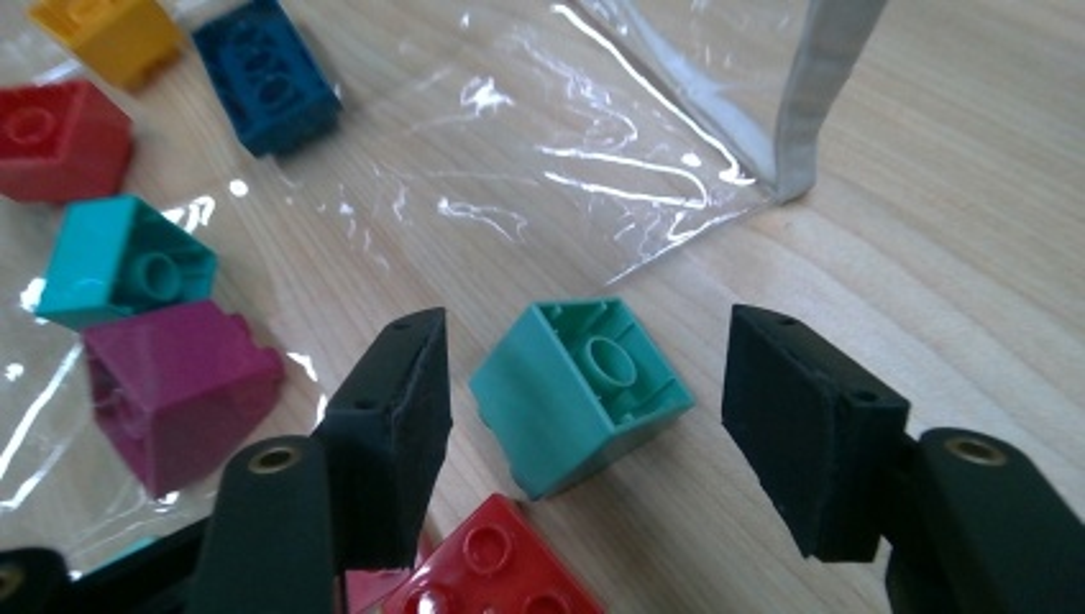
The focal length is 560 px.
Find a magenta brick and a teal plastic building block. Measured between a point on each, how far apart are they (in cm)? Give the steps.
Magenta brick: at (185, 379), depth ≈ 12.5 cm
Teal plastic building block: at (577, 390), depth ≈ 10.6 cm
Difference across the image ≈ 8.7 cm
Depth difference = 12.5 − 10.6 = 1.9 cm
Total distance = √(difference across the image² + depth difference²) = √(8.7² + 1.9²) = 8.9 cm
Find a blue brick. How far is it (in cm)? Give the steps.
Pixel: (280, 101)
Edge pixels: (220, 101), (311, 55)
Apparent size = √((311 − 220)² + (101 − 55)²) = 102 px
True size ≈ 3.2 cm
Depth = focal length × true size ÷ apparent size = 560 × 3.2 ÷ 102 = 17.6 cm
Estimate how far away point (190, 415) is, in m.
0.12
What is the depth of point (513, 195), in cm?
16.2
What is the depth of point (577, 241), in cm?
15.3
